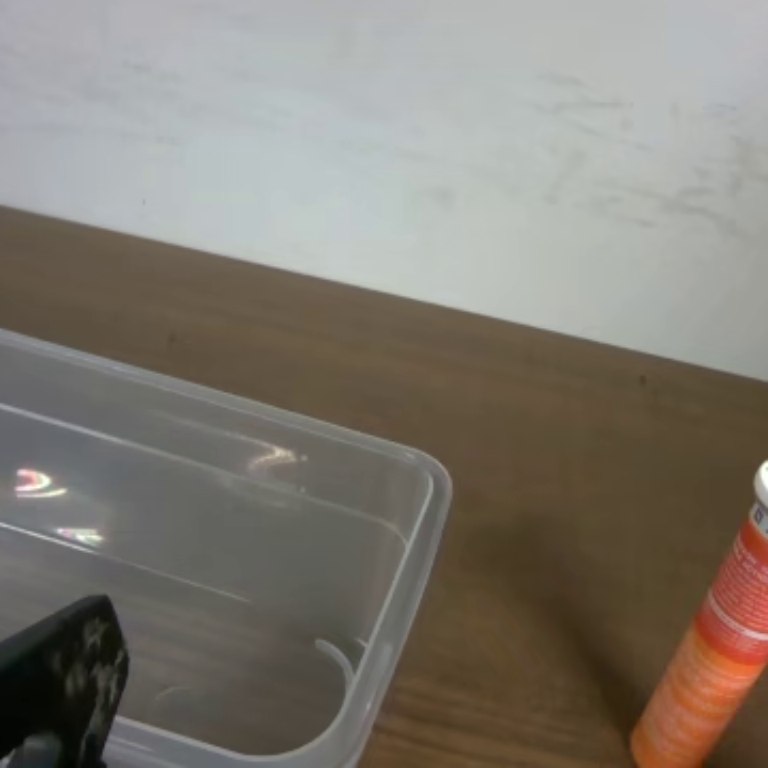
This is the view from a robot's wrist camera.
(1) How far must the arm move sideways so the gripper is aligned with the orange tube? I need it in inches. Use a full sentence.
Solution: In the left-right direction, the orange tube is displaced from the claw by 3.7 in to the right.
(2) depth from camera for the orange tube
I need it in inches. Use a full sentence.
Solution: From the look of it, the orange tube is 8.8 in from the camera.
